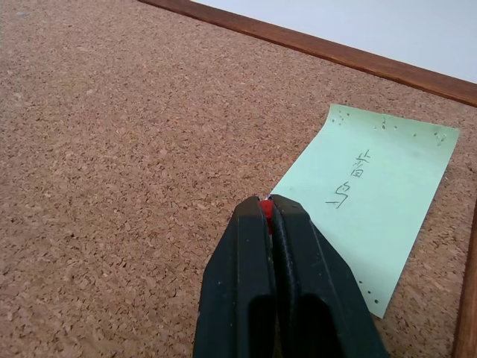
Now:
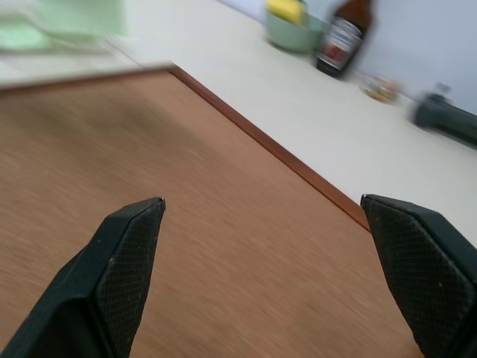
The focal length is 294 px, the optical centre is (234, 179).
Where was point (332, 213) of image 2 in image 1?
[321, 70]
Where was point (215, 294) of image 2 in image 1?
[161, 227]
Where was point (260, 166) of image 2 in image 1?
[204, 42]
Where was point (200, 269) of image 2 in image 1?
[133, 197]
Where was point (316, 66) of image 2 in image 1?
out of view
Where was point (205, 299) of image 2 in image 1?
[146, 238]
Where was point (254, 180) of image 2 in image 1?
[198, 59]
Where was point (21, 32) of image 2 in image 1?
out of view
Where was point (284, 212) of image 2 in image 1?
[250, 86]
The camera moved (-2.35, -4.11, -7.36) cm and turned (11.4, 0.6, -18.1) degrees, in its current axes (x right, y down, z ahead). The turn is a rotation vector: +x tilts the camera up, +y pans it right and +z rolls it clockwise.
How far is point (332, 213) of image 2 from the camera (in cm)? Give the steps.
Same point in image 1: (321, 70)
Lens distortion: small
With the camera's turn undone = (321, 70) rotated by (-11.4, -0.6, 18.1) degrees = (333, 162)
Disparity in y = 162 − 213 = -51 px
Pixels from centre = 162 − 179 = -17 px
Depth = (focal length × move down − pixels from centre × move ahead) ÷ disparity = (294 × (-4.11) − (-17) × (-7.36)) ÷ (-51) = (-1208.34 − 125.12) ÷ (-51) = -1333.46 ÷ (-51) = 26.1 cm
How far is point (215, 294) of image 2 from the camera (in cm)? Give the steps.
Same point in image 1: (161, 227)
Lens distortion: small
With the camera's turn undone = (161, 227) rotated by (-11.4, -0.6, 18.1) degrees = (133, 262)
Disparity in x = 133 − 215 = -82 px
Pixels from centre = 133 − 234 = -101 px
Depth = (focal length × move right − pixels from centre × move ahead) ÷ disparity = (294 × (-2.35) − (-101) × (-7.36)) ÷ (-82) = (-690.9 − 743.36) ÷ (-82) = -1434.26 ÷ (-82) = 17.5 cm
